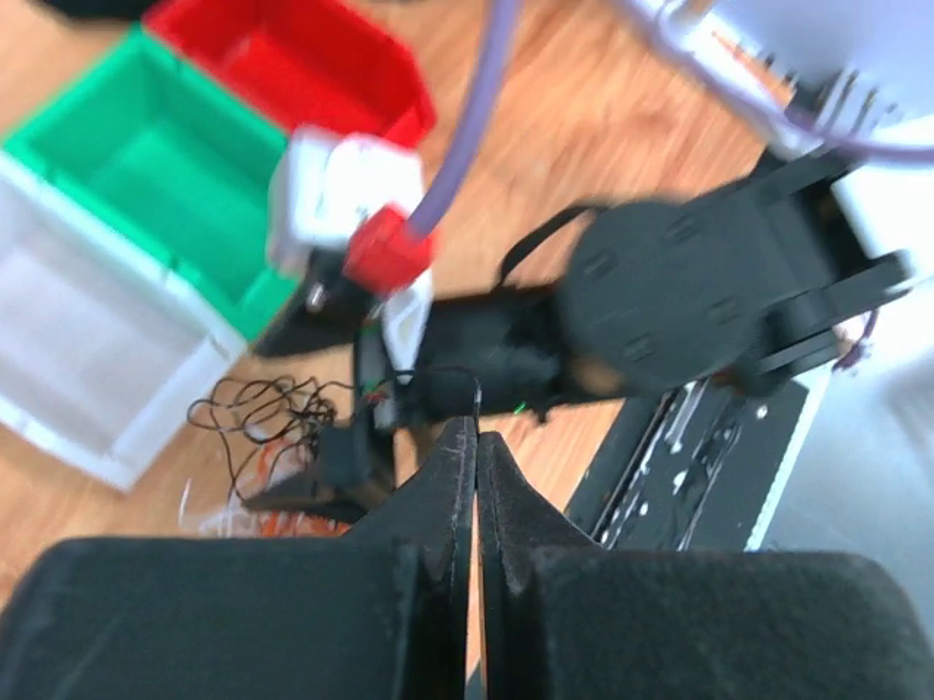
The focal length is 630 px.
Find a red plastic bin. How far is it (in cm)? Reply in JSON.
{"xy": [301, 57], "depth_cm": 52.1}
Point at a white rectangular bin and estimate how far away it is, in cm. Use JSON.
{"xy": [13, 298], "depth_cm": 42.2}
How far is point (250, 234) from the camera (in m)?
0.479
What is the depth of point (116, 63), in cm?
40.3
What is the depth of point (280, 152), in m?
0.425
